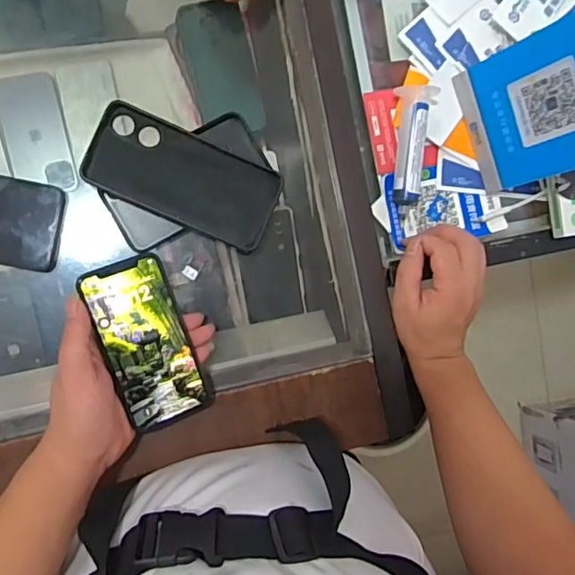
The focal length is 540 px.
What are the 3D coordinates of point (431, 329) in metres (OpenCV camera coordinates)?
(0.131, 0.038, 0.491)

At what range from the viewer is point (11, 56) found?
71.6 cm

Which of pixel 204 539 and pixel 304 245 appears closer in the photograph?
pixel 204 539

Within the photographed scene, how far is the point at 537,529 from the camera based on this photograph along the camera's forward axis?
0.415 metres

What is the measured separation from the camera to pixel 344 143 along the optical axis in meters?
0.513

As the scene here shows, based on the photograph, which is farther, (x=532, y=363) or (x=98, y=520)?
(x=532, y=363)

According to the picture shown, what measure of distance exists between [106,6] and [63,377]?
2.955 feet

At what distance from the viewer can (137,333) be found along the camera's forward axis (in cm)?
44.9

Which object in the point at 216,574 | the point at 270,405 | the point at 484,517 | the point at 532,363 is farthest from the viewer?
the point at 532,363

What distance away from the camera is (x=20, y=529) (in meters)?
0.366

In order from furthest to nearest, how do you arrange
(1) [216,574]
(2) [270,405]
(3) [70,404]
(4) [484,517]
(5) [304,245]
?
(5) [304,245]
(2) [270,405]
(4) [484,517]
(3) [70,404]
(1) [216,574]

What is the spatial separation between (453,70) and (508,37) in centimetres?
6.9

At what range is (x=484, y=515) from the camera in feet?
1.455

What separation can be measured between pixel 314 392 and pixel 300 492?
117 mm

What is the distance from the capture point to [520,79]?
18.97 inches

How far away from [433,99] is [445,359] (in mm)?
248

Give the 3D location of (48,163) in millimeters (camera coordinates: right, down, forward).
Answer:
(-318, -165, 721)

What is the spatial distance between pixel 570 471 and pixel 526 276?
20.42 inches

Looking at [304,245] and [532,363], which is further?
[532,363]

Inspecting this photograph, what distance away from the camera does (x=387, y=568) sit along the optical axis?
15.27 inches

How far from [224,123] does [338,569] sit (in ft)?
1.226

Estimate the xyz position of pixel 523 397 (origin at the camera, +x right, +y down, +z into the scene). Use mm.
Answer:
(667, 311, 1527)

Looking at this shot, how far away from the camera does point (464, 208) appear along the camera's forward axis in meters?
0.545
